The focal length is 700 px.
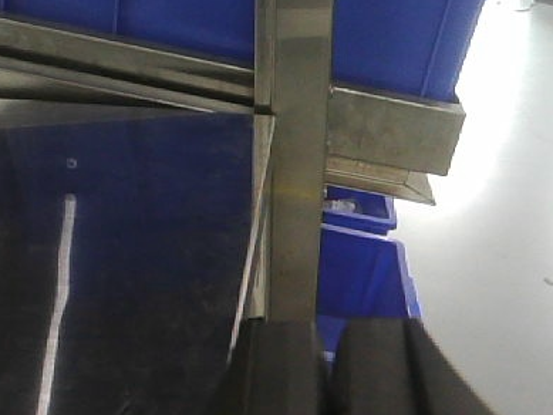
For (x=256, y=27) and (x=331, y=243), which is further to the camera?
(x=331, y=243)

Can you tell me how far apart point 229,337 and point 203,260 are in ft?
0.231

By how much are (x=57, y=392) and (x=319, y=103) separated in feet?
1.247

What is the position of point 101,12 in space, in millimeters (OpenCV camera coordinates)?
(-162, -183, 666)

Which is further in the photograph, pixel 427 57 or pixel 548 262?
pixel 548 262

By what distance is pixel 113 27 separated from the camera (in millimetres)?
666

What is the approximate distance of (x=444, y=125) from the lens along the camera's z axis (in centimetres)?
65.8

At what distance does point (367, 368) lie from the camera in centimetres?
10.0

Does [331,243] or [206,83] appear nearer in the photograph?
[206,83]

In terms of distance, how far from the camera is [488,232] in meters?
2.121

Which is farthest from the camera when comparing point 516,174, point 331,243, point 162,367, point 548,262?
point 516,174

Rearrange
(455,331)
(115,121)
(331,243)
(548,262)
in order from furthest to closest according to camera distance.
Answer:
1. (548,262)
2. (455,331)
3. (331,243)
4. (115,121)

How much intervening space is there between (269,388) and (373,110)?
1.908 ft

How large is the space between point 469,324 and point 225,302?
1.440m

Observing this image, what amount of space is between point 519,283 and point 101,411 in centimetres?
172.3

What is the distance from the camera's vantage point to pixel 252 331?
0.364 feet

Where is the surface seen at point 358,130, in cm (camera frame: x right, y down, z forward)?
(7.9, -7.4, 66.8)

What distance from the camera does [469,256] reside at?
199.5cm

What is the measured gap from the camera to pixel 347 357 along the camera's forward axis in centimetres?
10.3

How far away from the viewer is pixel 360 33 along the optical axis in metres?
0.660

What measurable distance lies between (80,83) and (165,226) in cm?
24.2

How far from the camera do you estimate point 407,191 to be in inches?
27.42

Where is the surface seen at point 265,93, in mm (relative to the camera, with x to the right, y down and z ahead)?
(-10, -102, 621)
